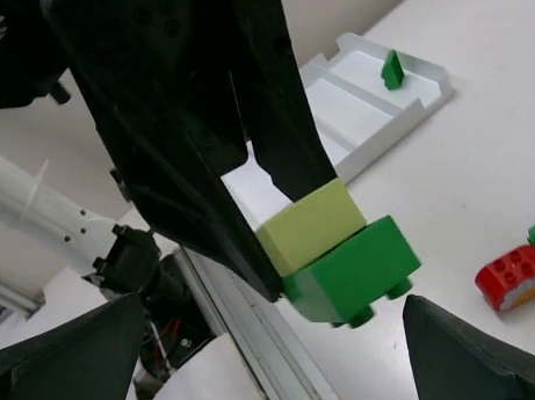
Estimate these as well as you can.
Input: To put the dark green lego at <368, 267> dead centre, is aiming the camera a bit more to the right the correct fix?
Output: Yes
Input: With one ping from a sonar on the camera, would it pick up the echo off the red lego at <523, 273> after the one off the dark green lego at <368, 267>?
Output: Yes
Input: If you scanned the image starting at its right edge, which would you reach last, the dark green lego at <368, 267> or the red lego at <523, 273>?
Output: The dark green lego
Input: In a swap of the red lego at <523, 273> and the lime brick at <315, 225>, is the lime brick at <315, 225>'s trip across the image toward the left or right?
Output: Right
